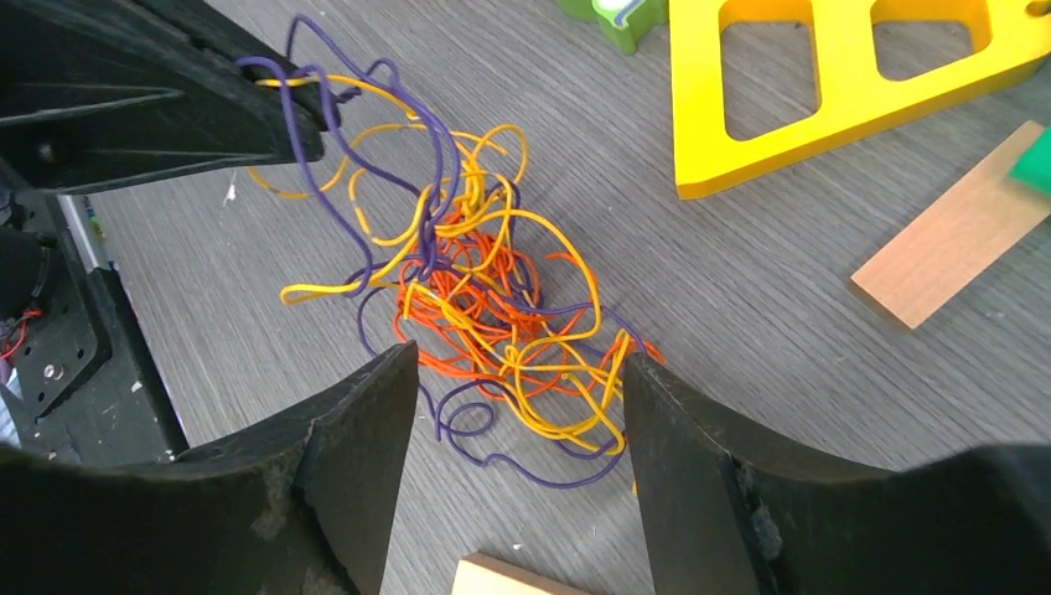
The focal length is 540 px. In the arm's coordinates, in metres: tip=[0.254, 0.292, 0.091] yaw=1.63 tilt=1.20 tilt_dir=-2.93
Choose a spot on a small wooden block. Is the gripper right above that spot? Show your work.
Small wooden block: at (990, 210)
Where the gripper would land: (588, 390)
Gap right in the image ≈ 0.138 m
Gap up in the image ≈ 0.051 m
Image right, in the arm's axes = (cos(yaw), sin(yaw)) = (cos(1.63), sin(1.63)) = (-0.059, 0.998)
Image up, in the arm's axes = (-sin(yaw), cos(yaw)) = (-0.998, -0.059)
Move = gap right × image right + gap up × image up = 0.138 × (-0.059, 0.998) + 0.051 × (-0.998, -0.059) = (-0.059, 0.135) m
Target = tip + move = (0.254, 0.292) + (-0.059, 0.135) = (0.195, 0.427) m
Distance to move = √((-0.059)² + 0.135²) = 0.147 m
Lined up (within 0.02 m)? 0.147 ≥ 0.02, so no
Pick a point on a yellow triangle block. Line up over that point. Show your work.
Yellow triangle block: at (866, 104)
Where the gripper would land: (588, 390)
Gap right in the image ≈ 0.110 m
Gap up in the image ≈ 0.096 m
Image right, in the arm's axes = (cos(yaw), sin(yaw)) = (cos(1.63), sin(1.63)) = (-0.059, 0.998)
Image up, in the arm's axes = (-sin(yaw), cos(yaw)) = (-0.998, -0.059)
Move = gap right × image right + gap up × image up = 0.110 × (-0.059, 0.998) + 0.096 × (-0.998, -0.059) = (-0.102, 0.104) m
Target = tip + move = (0.254, 0.292) + (-0.102, 0.104) = (0.152, 0.396) m
Distance to move = √((-0.102)² + 0.104²) = 0.146 m
Lined up to begin with (within 0.02 m)? 0.146 ≥ 0.02, so no
